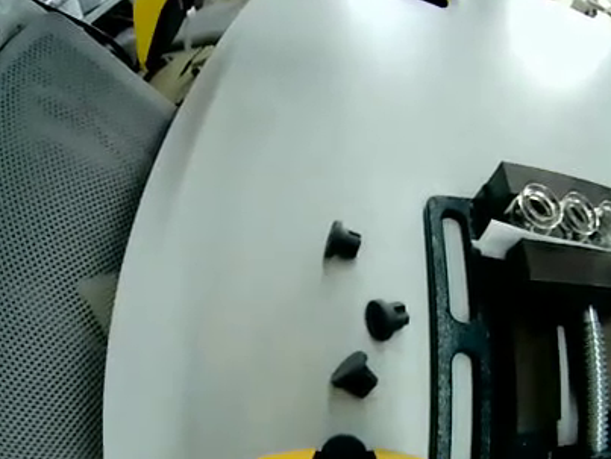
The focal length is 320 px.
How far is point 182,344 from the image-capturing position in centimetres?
14.5

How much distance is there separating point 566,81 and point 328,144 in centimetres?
28.6

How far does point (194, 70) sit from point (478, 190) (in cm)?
183.1

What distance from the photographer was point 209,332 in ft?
0.481

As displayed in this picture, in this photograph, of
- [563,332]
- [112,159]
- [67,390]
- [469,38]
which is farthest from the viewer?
[469,38]

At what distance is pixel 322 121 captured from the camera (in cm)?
20.8

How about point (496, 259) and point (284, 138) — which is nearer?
point (496, 259)

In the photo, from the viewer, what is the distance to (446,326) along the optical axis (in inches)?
5.11

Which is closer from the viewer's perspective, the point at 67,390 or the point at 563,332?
the point at 563,332

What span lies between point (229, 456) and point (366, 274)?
0.108 meters

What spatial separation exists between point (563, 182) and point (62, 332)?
28.7cm

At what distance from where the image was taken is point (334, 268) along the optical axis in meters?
0.154

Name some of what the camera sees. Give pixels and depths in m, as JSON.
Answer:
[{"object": "held stopper", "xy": [343, 453], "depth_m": 0.103}, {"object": "vise", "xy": [534, 367], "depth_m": 0.099}, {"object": "vials", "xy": [579, 212], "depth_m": 0.103}]

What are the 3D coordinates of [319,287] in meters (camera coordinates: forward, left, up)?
(0.151, -0.006, -0.027)

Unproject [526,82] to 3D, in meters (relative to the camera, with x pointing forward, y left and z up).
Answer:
(0.228, -0.196, 0.153)

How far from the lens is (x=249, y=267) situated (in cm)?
16.1

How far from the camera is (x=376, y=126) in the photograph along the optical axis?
0.661 feet

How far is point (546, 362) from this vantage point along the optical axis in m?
0.099
